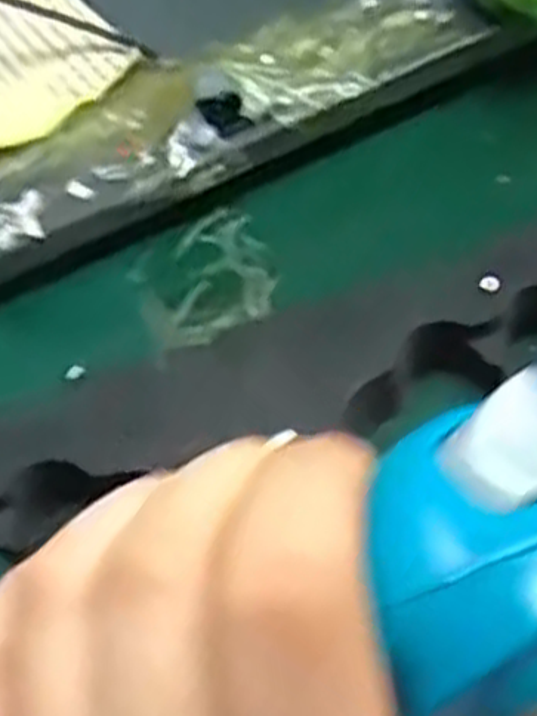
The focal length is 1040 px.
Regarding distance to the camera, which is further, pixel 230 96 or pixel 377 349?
pixel 230 96

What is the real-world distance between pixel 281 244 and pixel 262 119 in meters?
0.053

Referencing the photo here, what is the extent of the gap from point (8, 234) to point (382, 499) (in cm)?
35.1

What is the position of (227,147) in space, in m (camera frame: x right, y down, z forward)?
(-0.016, -0.087, 0.463)

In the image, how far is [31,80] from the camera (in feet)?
1.671

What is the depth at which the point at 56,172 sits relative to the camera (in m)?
0.473

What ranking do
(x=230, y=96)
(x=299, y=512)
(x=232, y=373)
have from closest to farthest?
(x=299, y=512), (x=232, y=373), (x=230, y=96)

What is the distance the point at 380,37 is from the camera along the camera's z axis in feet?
1.624

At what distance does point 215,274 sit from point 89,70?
0.367 feet

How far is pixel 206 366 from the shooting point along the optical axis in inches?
15.75

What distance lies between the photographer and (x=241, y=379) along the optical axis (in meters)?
0.395

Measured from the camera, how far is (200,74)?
46.7 cm

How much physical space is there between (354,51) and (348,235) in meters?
0.084

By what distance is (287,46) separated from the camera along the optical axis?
19.74 inches

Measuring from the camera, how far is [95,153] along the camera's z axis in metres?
0.477

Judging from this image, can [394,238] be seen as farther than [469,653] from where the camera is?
Yes

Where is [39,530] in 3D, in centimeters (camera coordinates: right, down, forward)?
(-8.5, 6.5, 39.3)

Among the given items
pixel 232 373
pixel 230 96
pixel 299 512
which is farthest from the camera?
pixel 230 96

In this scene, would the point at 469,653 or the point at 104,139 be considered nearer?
the point at 469,653

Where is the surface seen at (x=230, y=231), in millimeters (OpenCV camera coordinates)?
(-16, -55, 482)

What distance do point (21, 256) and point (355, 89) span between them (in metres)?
0.161

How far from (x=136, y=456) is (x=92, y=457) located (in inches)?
0.72

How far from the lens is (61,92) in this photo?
19.70 inches
